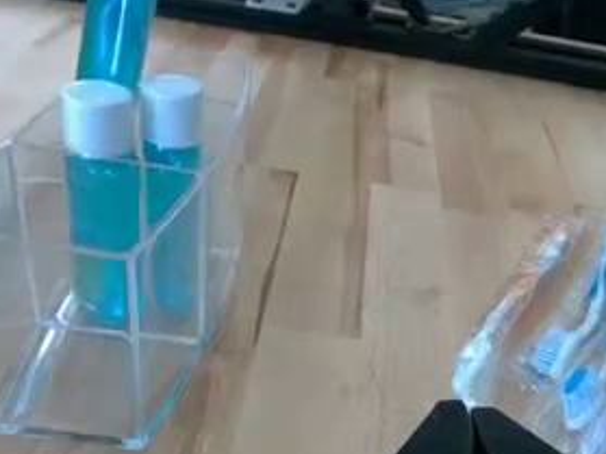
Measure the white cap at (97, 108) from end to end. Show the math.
Real span ≈ 2.7 cm
Opposite edges: (97, 81), (97, 157)
Span in the image = 157 - 81 = 76 px
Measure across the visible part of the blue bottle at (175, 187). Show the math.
Real span ≈ 9.2 cm
Opposite edges: (171, 74), (181, 313)
Span in the image = √((181 - 171)² + (313 - 74)²) = 239 px
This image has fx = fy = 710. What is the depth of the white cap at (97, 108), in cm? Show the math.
Distance = focal length · real span / span in the image = 710 · 2.7 / 76 = 25.2 cm
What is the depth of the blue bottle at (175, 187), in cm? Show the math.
Distance = focal length · real span / span in the image = 710 · 9.2 / 239 = 27.3 cm
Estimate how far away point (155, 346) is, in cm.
27.8
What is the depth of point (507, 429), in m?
0.096
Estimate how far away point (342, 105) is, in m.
0.570
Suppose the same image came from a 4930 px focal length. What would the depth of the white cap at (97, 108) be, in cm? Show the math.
Distance = focal length · real span / span in the image = 4930 · 2.7 / 76 = 175.1 cm
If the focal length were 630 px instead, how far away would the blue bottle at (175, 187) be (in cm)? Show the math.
Distance = focal length · real span / span in the image = 630 · 9.2 / 239 = 24.3 cm
